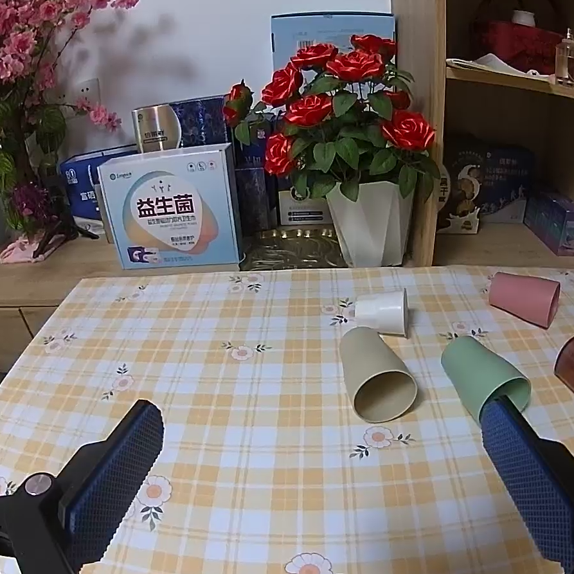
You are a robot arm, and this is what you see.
> Which lies at the greater depth: the red cup at pixel (531, 299) or the boxed product at pixel (170, 203)?
The boxed product.
> Set the gripper width for the beige cup at pixel (363, 354): how wide is it? Give it in centimeters.
6.4cm.
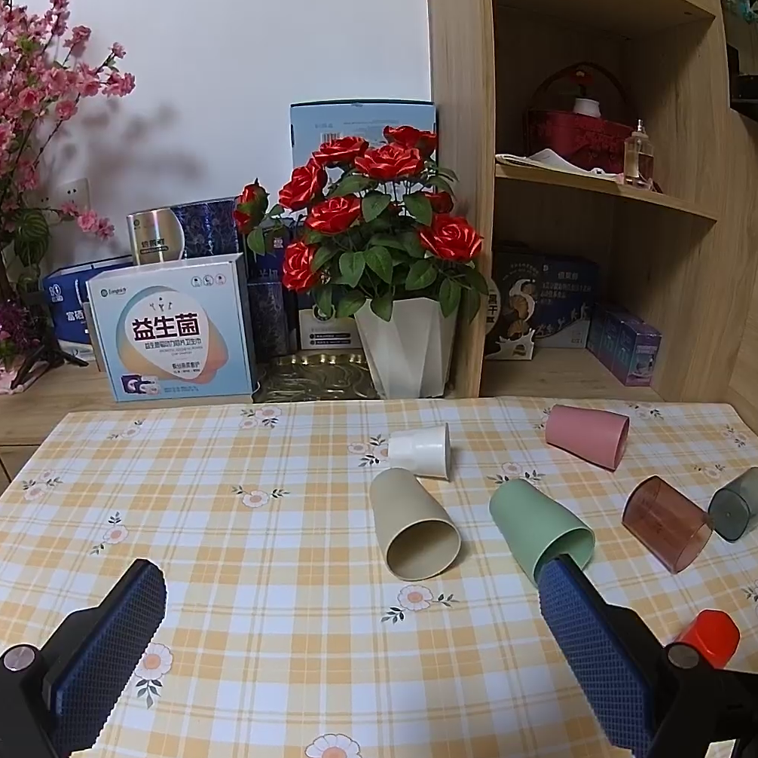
> Which lies at the greater depth: the green cup at pixel (539, 530) or the red cup at pixel (593, 434)?
The red cup.
